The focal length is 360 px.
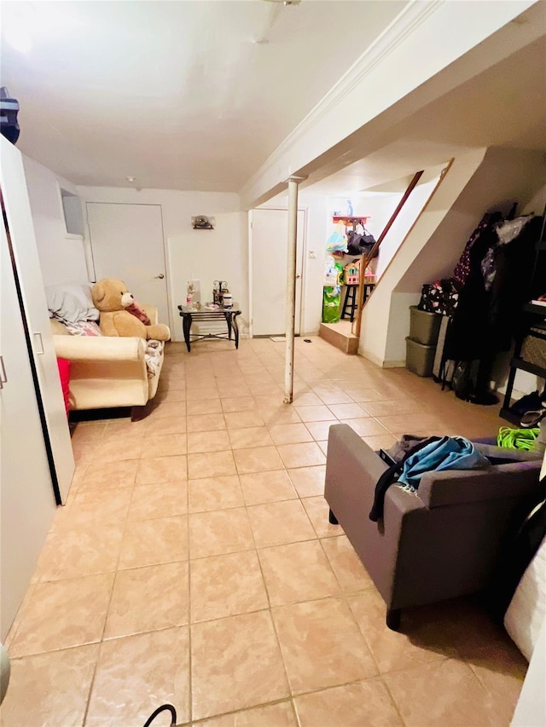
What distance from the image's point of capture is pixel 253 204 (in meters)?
4.43

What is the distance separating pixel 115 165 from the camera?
359cm

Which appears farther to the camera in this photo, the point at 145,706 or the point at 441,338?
the point at 441,338

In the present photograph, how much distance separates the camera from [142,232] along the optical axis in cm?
493

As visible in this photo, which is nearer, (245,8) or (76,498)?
(245,8)

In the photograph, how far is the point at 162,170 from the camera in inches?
148

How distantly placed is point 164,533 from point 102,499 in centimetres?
49

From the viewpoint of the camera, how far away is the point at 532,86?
1.70 metres

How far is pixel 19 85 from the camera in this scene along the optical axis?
187 centimetres

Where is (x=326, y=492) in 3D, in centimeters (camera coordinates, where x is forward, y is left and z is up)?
(179, -27, -64)

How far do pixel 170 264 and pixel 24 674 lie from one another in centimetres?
467

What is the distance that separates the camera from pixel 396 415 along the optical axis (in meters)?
3.06

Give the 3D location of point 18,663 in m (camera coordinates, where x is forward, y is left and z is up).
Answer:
(1.22, 0.86, -1.02)

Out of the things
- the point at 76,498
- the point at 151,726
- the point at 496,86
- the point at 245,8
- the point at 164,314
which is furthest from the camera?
the point at 164,314

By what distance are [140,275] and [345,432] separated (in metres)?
4.37

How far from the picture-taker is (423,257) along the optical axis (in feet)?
11.8

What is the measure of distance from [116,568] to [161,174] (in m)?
3.88

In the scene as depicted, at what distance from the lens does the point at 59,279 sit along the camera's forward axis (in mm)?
3688

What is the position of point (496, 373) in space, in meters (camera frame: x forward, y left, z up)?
(3.57, -2.22, -0.10)

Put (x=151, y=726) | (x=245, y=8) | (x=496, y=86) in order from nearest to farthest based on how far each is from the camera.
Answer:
1. (x=151, y=726)
2. (x=245, y=8)
3. (x=496, y=86)

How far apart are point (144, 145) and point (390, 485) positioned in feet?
10.2

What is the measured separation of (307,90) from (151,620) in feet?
8.41

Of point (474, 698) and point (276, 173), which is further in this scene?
point (276, 173)
